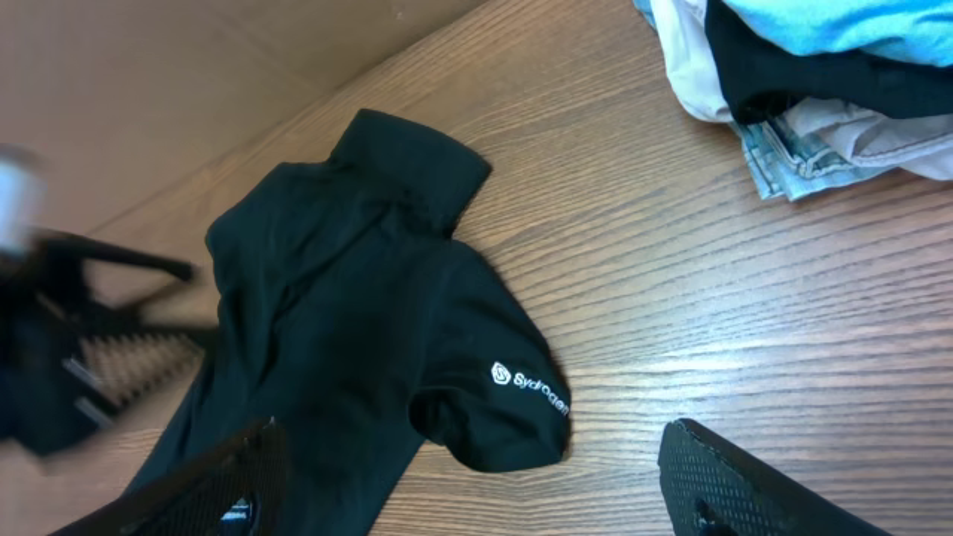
[request] By how much should the gripper move forward to bring its tips level with the dark fabric located at x=373, y=317? Tell me briefly.
[reply] The dark fabric located at x=373, y=317: 33.7 cm.
[request] What's the left-right separation from the fingertips to the dark fabric located at x=373, y=317? Tell me briefly.
[reply] My estimate is 9.9 cm left.
